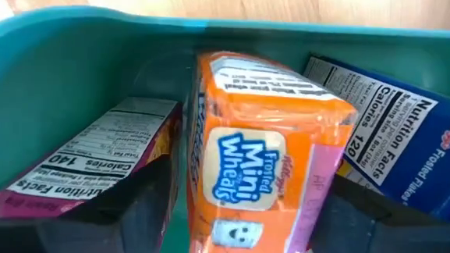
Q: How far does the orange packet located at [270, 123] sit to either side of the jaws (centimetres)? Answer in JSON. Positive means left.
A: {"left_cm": -0.5}
